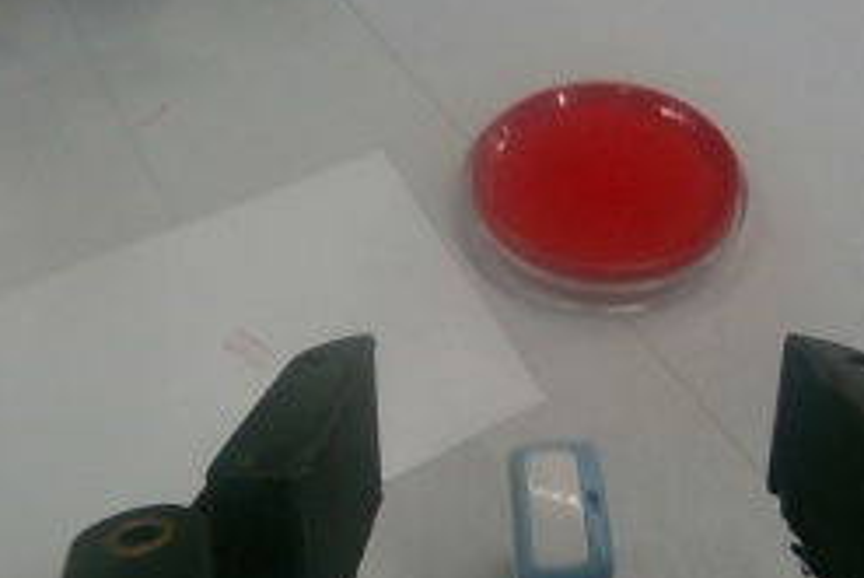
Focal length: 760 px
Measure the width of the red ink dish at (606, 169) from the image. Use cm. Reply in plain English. The real width of the red ink dish at (606, 169) is roughly 7.4 cm.
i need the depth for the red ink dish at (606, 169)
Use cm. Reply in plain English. The red ink dish at (606, 169) lies at roughly 21.7 cm from the camera.
